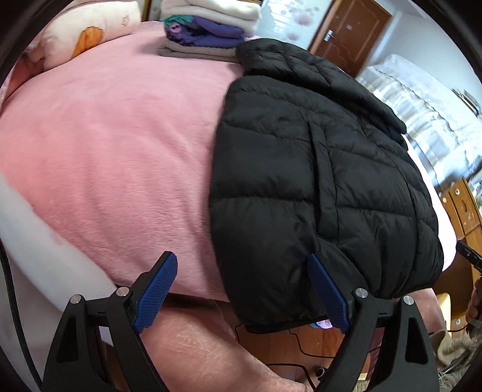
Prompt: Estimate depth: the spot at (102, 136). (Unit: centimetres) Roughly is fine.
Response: 14

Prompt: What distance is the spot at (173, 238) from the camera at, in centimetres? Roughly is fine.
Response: 14

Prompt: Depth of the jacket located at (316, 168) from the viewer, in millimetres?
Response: 149

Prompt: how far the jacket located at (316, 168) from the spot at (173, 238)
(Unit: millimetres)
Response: 132

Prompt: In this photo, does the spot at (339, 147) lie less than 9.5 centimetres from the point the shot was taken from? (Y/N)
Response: N

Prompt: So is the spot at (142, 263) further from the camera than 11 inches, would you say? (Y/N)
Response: N

